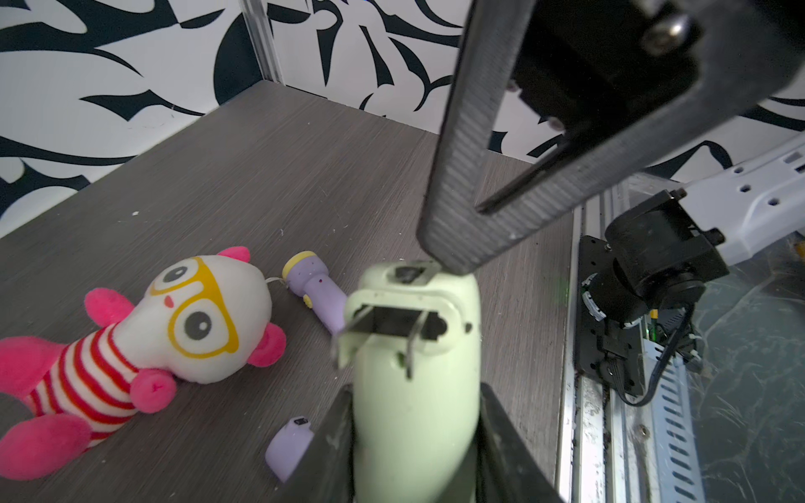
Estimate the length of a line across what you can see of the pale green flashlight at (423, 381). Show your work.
Physical span ≈ 3.3 cm
Opposite edges: (352, 381), (480, 381)
Span in the image = 480 − 352 = 128 px
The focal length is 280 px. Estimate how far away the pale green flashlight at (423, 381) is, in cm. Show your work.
Depth = focal length × physical span ÷ span in the image = 280 × 3.3 ÷ 128 = 7.2 cm
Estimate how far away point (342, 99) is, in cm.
69.2
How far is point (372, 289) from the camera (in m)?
0.068
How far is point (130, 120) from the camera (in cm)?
47.7
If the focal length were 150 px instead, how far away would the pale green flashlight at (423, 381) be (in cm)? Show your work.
Depth = focal length × physical span ÷ span in the image = 150 × 3.3 ÷ 128 = 3.9 cm
